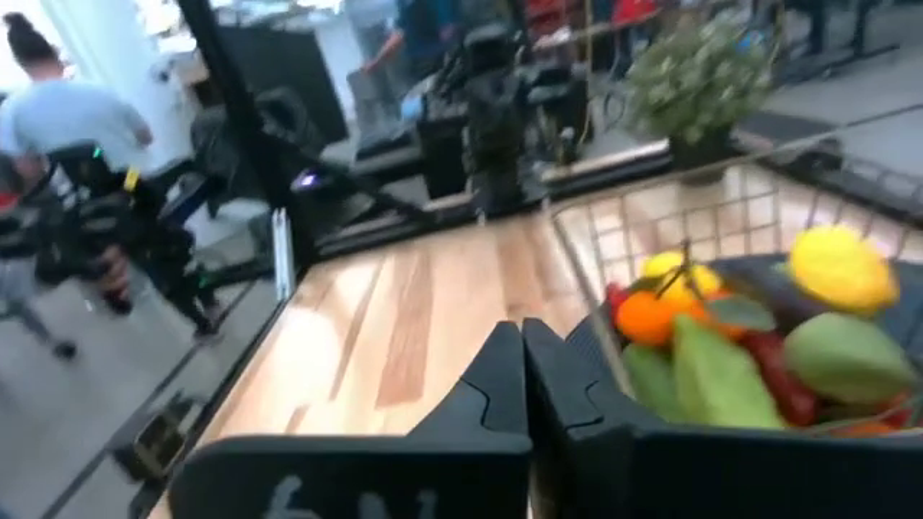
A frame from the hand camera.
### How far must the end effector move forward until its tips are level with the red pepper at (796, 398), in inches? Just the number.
4.4

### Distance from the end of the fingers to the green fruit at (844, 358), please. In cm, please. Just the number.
22.8

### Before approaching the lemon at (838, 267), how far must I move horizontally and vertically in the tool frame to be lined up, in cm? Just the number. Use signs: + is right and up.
[23.4, -5.4]

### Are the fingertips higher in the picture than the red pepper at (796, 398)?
Yep

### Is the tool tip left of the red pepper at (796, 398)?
Yep

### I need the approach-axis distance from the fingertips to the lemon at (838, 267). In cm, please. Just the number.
19.0

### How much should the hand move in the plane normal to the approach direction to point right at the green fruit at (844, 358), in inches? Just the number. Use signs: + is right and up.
[7.3, -2.9]

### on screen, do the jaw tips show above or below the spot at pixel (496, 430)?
Above

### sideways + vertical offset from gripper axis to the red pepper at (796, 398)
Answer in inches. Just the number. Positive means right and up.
[6.5, -3.9]

